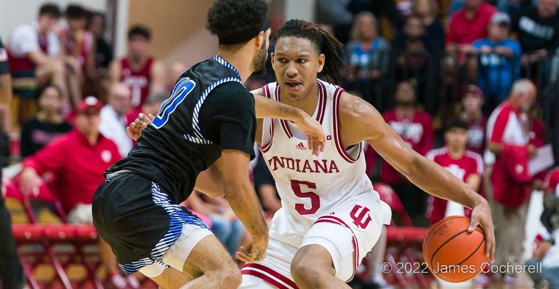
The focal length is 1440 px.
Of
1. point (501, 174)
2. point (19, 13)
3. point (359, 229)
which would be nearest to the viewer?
point (359, 229)

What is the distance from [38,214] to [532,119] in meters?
6.56

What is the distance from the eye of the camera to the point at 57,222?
14.7 meters

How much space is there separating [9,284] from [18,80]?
7759 mm

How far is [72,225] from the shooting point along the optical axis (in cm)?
1389

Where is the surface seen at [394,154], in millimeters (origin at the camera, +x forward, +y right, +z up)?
(8366, 668, -59)

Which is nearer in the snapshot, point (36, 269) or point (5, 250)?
point (5, 250)

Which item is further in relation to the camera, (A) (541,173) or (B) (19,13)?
(B) (19,13)

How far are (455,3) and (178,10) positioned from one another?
4290mm

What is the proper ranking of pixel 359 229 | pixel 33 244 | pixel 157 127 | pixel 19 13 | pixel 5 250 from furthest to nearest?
pixel 19 13 → pixel 33 244 → pixel 5 250 → pixel 359 229 → pixel 157 127

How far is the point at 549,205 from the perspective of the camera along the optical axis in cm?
1178

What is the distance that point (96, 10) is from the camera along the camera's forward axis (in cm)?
2161

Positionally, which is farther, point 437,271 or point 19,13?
point 19,13

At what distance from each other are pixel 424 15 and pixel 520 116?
3.05 metres

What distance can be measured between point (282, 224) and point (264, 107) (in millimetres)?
1056

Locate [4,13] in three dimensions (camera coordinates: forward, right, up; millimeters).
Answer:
(20619, -3921, 1862)

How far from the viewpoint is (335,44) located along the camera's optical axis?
30.1ft

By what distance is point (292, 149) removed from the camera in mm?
8710

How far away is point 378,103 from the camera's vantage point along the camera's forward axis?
1923 centimetres

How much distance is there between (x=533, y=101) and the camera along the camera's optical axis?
58.8ft

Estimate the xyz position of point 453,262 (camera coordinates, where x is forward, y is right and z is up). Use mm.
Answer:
(8571, 1033, -699)

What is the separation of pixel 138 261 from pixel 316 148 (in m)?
1.62

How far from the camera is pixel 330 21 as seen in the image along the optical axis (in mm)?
22212
